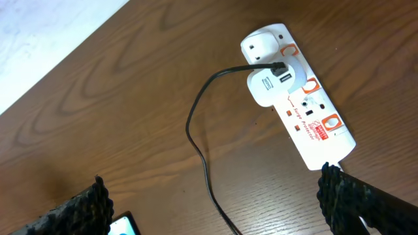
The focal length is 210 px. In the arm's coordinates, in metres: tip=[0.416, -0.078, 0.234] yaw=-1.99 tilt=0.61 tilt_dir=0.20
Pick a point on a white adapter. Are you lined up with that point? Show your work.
White adapter: pixel (271, 82)
Spot straight below the gripper: (268, 148)
Gap right in the picture ≈ 0.011 m
Gap up in the picture ≈ 0.087 m
Picture right, in the arm's axes = (cos(yaw), sin(yaw)) = (cos(-1.99), sin(-1.99)) = (-0.407, -0.913)
Picture up, in the arm's axes = (-sin(yaw), cos(yaw)) = (0.913, -0.407)
Move = gap right · picture right + gap up · picture up = 0.011 · (-0.407, -0.913) + 0.087 · (0.913, -0.407) = (0.075, -0.045) m
Target = tip + move = (0.416, -0.078) + (0.075, -0.045) = (0.491, -0.123) m
Length of the move = √(0.075² + (-0.045)²) = 0.087 m
Lined up (within 0.02 m)? 0.087 ≥ 0.02, so no
